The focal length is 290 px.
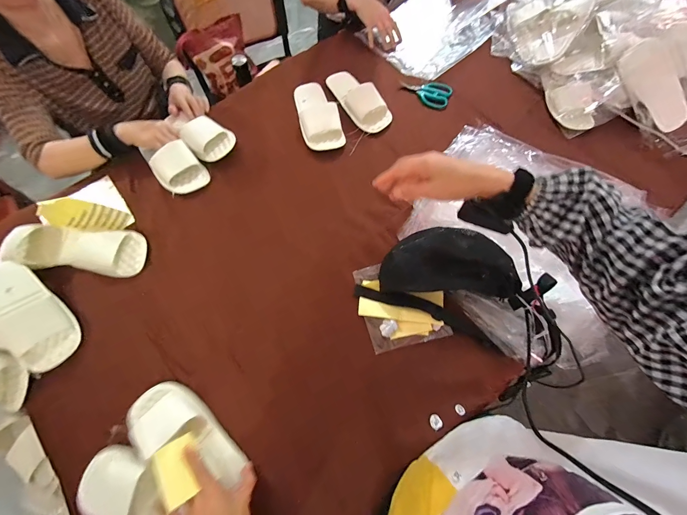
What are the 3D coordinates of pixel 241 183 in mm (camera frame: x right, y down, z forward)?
(-258, -187, 740)

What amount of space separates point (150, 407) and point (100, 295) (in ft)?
0.87

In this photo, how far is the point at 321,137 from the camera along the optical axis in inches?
29.16

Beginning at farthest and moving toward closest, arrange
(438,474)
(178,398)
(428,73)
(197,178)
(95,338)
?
1. (428,73)
2. (197,178)
3. (95,338)
4. (178,398)
5. (438,474)

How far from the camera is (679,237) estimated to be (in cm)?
26.8

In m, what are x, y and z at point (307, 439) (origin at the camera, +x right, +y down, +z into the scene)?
(-0.067, 0.340, 0.549)

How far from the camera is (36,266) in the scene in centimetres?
59.6

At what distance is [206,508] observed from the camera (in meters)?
0.43

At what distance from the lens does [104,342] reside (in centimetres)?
58.3

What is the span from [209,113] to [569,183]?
2.699ft

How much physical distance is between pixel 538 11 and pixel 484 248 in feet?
2.48

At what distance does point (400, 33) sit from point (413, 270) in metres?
0.76

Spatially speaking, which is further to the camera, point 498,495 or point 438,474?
point 438,474

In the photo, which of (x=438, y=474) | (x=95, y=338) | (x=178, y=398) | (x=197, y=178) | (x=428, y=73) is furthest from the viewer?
(x=428, y=73)

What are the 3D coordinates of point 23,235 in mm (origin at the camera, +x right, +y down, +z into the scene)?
(-691, -46, 635)

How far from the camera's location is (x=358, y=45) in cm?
90.0

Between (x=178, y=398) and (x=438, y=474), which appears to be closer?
(x=438, y=474)

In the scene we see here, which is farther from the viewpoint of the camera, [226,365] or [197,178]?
[197,178]

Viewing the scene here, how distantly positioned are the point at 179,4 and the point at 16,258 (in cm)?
184.1

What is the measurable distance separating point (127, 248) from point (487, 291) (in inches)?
30.32

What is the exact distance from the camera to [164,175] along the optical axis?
2.280ft

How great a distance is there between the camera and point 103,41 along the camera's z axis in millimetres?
755

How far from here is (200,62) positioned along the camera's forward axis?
1.13m
